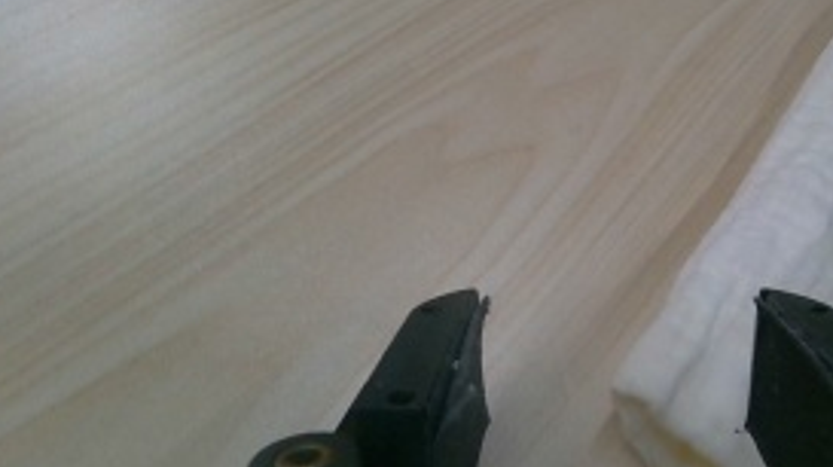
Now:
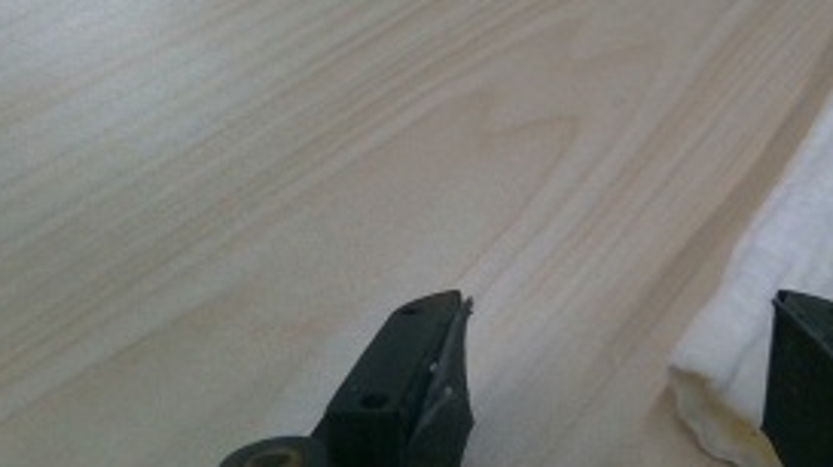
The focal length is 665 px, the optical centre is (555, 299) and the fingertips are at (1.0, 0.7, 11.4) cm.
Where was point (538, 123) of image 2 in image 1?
[494, 154]
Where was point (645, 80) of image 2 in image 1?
[601, 108]
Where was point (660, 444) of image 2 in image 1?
[609, 466]
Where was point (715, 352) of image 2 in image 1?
[654, 376]
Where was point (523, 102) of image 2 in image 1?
[480, 133]
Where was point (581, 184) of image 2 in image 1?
[536, 213]
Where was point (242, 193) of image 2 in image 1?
[203, 231]
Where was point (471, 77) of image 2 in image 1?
[429, 109]
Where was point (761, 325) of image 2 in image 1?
[699, 346]
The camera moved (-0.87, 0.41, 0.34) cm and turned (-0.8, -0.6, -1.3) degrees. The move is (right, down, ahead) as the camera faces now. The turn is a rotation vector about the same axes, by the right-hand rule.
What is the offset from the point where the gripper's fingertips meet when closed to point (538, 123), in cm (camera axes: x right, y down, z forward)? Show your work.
In image 1: (494, 154)
Lens distortion: small
Corrected for the turn = (494, 154) rotated by (0.8, 0.6, 1.3) degrees = (504, 143)
Shift in x = 504 − 538 = -34 px
Pixels from centre = 504 − 555 = -51 px
Depth = (focal length × move right − pixels from centre × move ahead) ÷ shift = (665 × (-0.87) − (-51) × 0.34) ÷ (-34) = (-578.55 − (-17.34)) ÷ (-34) = -561.21 ÷ (-34) = 16.5 cm
Right of the camera = (x − centre x) × depth ÷ focal length = (538 − 555) × 16.5 ÷ 665 = -0.4 cm
Down from the camera = (y − centre y) × depth ÷ focal length = (123 − 299) × 16.5 ÷ 665 = -4.4 cm
From the fingertips = (right, down, depth) − fingertips = (-0.4, -4.4, 16.5) − (1.0, 0.7, 11.4) = (-1.4, -5.1, 5.1) cm
Between the fingers? no
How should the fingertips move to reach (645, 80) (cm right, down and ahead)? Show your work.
In image 1: (601, 108)
Lens distortion: small
Corrected for the turn = (601, 108) rotated by (0.8, 0.6, 1.3) degrees = (613, 99)
Shift in x = 613 − 645 = -32 px
Pixels from centre = 613 − 555 = 58 px
Depth = (focal length × move right − pixels from centre × move ahead) ÷ shift = (665 × (-0.87) − 58 × 0.34) ÷ (-32) = (-578.55 − 19.72) ÷ (-32) = -598.27 ÷ (-32) = 18.7 cm
Right of the camera = (x − centre x) × depth ÷ focal length = (645 − 555) × 18.7 ÷ 665 = 2.5 cm
Down from the camera = (y − centre y) × depth ÷ focal length = (80 − 299) × 18.7 ÷ 665 = -6.2 cm
From the fingertips = (right, down, depth) − fingertips = (2.5, -6.2, 18.7) − (1.0, 0.7, 11.4) = (1.5, -6.9, 7.3) cm
Between the fingers? no
